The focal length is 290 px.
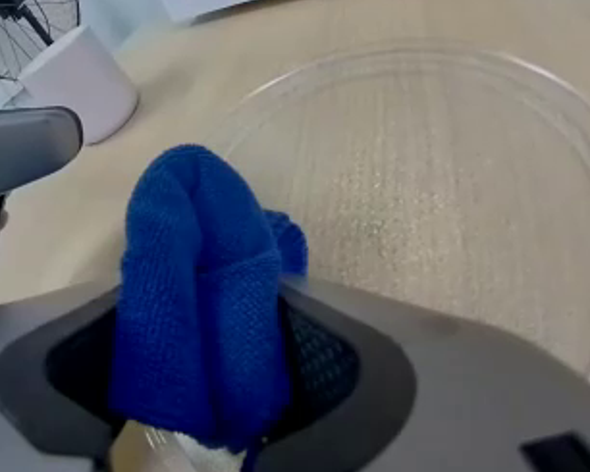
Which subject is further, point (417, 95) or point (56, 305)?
point (417, 95)

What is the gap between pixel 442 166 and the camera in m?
0.136

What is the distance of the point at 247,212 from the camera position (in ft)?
0.324

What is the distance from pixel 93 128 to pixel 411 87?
0.254 metres

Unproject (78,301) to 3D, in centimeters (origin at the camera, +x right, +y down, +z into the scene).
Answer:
(-6.2, 2.4, 7.5)

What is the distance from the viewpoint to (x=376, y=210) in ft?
0.443

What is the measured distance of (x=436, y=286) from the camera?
0.116 meters

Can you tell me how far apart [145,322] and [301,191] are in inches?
3.85

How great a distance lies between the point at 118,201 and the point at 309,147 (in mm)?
135

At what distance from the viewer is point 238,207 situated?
0.098m

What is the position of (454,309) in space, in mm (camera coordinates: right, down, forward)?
(58, 29, 112)

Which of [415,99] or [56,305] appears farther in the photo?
[415,99]

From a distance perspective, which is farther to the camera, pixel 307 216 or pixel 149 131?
pixel 149 131

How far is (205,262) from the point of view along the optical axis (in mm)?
92

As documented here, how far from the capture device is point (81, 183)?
0.657 ft

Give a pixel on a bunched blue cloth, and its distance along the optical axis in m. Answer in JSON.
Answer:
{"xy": [201, 288], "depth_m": 0.090}

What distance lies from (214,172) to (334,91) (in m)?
0.118

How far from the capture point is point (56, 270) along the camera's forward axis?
162 millimetres

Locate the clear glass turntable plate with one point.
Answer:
[490, 191]
